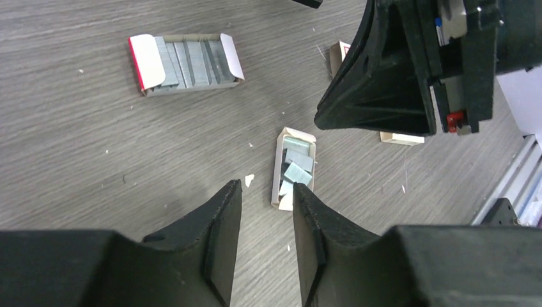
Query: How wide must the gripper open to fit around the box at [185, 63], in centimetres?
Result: 4.1
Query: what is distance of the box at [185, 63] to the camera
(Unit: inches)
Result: 7.7
